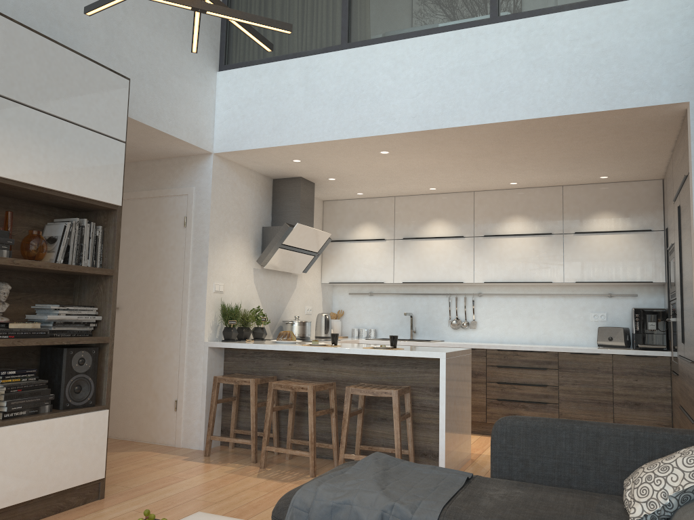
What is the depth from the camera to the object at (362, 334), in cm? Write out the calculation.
Edge pixels: (351, 333), (376, 333)
Actual size across the line of sight ≈ 27.9 cm
Apparent size = 376 - 351 = 25 px
Focal length ≈ 600 px
Depth = focal length · actual size / apparent size = 600 · 27.9 / 25 = 669.6 cm
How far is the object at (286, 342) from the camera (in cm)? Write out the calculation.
Edge pixels: (270, 341), (303, 341)
Actual size across the line of sight ≈ 26.6 cm
Apparent size = 303 - 270 = 33 px
Depth = focal length · actual size / apparent size = 600 · 26.6 / 33 = 483.6 cm
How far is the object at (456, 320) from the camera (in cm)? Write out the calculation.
Edge pixels: (464, 295), (464, 328)
Actual size across the line of sight ≈ 34.7 cm
Apparent size = 328 - 295 = 33 px
Depth = focal length · actual size / apparent size = 600 · 34.7 / 33 = 630.9 cm
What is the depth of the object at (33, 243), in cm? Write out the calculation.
Edge pixels: (33, 230), (33, 260)
Actual size across the line of sight ≈ 16.1 cm
Apparent size = 260 - 230 = 30 px
Depth = focal length · actual size / apparent size = 600 · 16.1 / 30 = 322.0 cm
